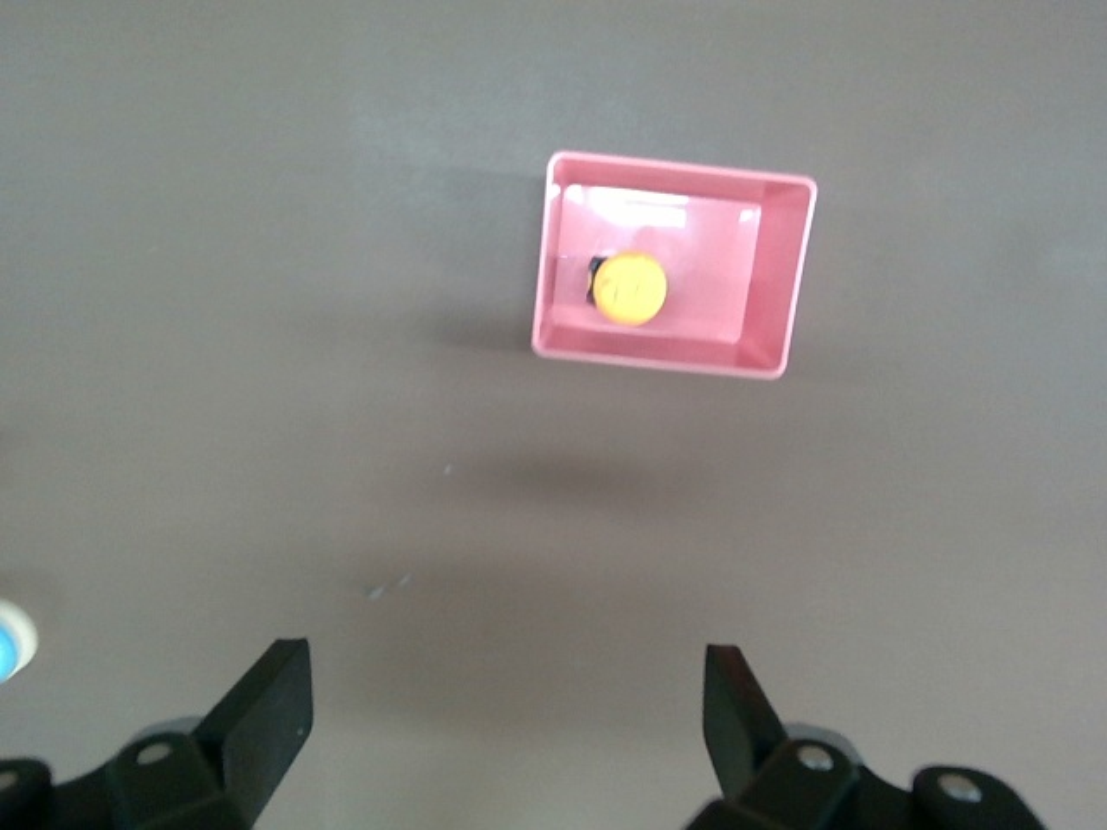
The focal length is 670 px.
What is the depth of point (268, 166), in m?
0.416
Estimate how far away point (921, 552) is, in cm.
48.3
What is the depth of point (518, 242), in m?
0.428
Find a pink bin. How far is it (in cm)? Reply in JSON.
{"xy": [723, 232], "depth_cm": 42.6}
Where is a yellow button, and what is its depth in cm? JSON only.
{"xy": [628, 284], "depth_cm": 35.4}
